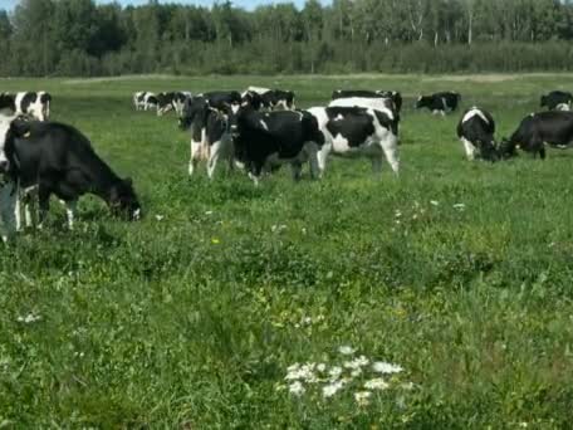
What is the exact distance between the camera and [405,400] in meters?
4.70

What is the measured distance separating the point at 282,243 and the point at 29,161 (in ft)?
17.5

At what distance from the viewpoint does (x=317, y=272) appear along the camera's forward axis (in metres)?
8.33

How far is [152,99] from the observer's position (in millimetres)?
60821

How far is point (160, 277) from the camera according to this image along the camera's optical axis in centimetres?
809

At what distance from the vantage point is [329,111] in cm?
2222

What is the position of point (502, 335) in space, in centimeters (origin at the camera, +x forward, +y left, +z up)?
(630, -132, -74)

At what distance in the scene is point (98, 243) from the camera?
30.3 feet

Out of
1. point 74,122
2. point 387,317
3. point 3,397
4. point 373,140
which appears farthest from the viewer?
point 74,122

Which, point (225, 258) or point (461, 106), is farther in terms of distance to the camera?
point (461, 106)

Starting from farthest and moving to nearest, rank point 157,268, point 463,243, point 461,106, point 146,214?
point 461,106, point 146,214, point 463,243, point 157,268

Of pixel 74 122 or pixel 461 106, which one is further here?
pixel 461 106

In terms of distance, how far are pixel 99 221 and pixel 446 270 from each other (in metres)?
5.37

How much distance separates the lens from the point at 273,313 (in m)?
6.95

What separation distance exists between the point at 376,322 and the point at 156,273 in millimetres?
2245

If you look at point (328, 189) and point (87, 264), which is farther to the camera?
point (328, 189)

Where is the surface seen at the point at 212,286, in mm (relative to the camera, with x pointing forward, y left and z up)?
(7486, 542, -524)

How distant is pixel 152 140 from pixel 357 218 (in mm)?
19018

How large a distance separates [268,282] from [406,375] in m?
2.72

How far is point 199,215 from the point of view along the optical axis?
43.3 ft

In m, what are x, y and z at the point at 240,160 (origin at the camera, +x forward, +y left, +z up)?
(21.06, 0.95, 1.13)

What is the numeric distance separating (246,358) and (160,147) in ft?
77.7

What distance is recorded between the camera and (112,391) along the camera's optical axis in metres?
5.04
